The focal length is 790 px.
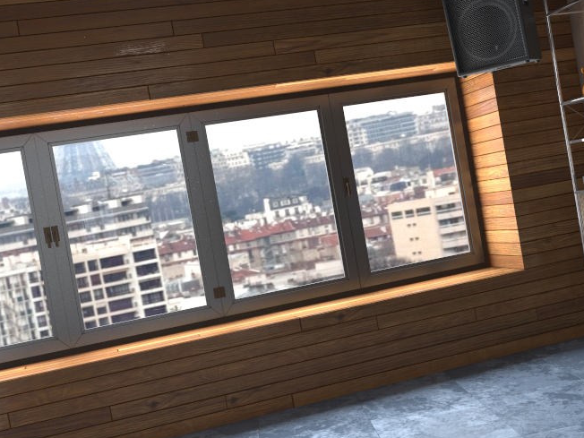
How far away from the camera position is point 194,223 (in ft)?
16.9

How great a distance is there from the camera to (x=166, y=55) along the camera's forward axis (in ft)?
15.3

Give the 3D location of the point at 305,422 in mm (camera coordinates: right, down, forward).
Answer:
(79, 1141, 4461)

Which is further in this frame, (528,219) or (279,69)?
(528,219)

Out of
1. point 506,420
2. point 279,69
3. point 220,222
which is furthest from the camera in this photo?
point 220,222

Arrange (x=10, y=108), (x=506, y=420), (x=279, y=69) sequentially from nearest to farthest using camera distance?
(x=506, y=420), (x=10, y=108), (x=279, y=69)

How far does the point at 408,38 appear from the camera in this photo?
16.6 ft

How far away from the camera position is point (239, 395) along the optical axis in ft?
15.5

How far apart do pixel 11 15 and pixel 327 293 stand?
8.51 ft

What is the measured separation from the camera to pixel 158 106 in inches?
194

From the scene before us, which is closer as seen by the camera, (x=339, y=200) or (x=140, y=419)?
(x=140, y=419)

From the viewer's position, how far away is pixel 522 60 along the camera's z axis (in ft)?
14.9

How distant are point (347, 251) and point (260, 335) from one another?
0.98 metres

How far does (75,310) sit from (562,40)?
144 inches

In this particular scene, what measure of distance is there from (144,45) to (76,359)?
1884 millimetres

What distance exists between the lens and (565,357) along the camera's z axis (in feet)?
16.0

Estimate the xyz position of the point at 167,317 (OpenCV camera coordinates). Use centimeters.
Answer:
(-79, 63, 509)

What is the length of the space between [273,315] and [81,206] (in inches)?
54.6

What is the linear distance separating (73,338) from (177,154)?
1.32 m

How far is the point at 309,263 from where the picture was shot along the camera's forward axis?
5.35 metres

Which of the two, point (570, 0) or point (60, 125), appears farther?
point (570, 0)

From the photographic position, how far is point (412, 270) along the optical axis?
552cm

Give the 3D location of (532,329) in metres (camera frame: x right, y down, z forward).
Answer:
(1.60, 0.73, 5.24)
